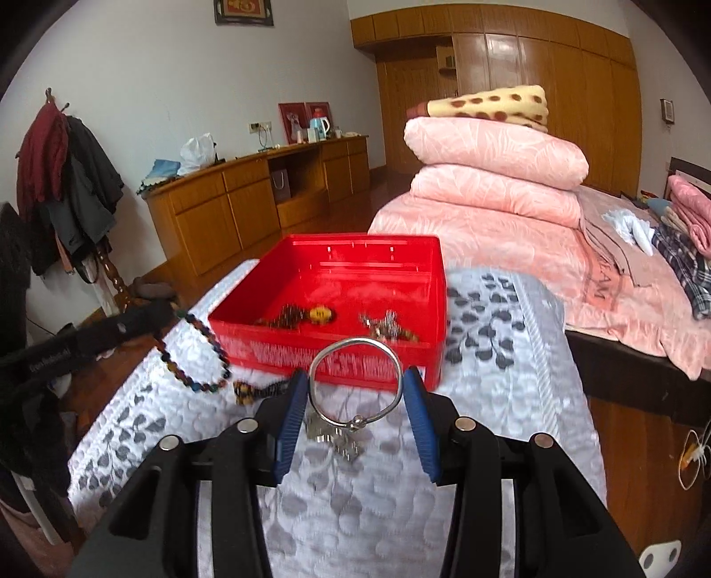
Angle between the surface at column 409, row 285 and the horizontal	2 degrees
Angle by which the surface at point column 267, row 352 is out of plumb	2 degrees
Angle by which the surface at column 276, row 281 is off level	82 degrees
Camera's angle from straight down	56 degrees
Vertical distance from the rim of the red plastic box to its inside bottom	2.5 inches
